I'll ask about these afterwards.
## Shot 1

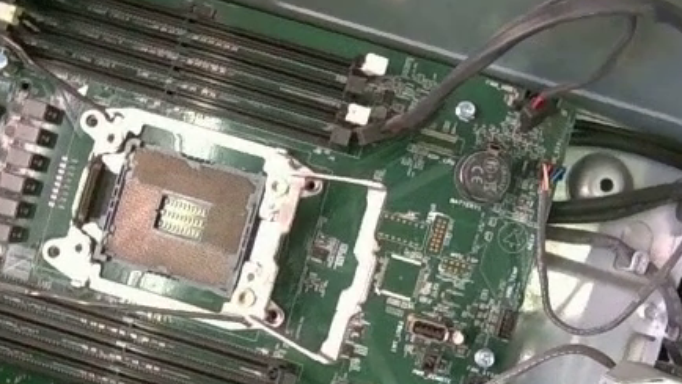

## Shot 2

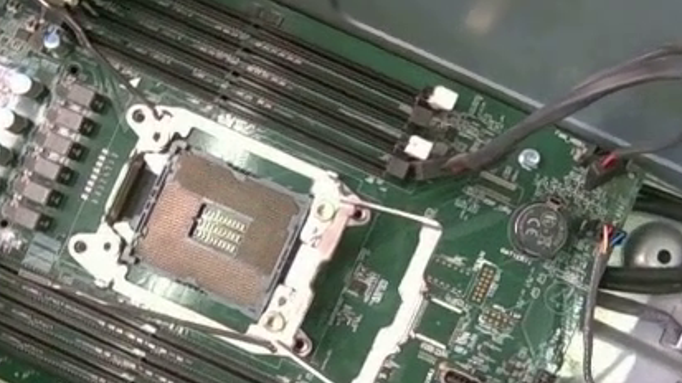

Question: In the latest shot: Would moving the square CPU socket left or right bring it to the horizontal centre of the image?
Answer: right

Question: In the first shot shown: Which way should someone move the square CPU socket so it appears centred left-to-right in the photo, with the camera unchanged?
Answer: right

